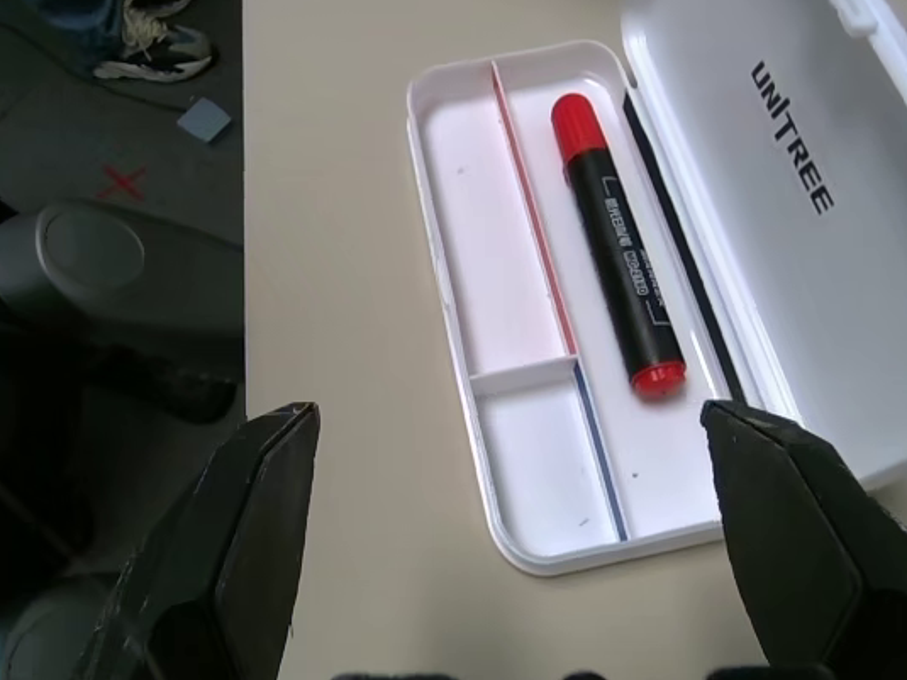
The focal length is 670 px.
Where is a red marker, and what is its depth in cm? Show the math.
Pixel: (616, 243)
Endpoints: (592, 255), (639, 241)
Size in the image = √((639 − 592)² + (255 − 241)²) = 49 px
Actual size ≈ 1.6 cm
Distance from the camera = focal length × actual size ÷ size in the image = 670 × 1.6 ÷ 49 = 21.9 cm
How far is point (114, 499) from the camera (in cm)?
99.3
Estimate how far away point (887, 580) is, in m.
0.07
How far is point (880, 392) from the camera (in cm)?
16.4
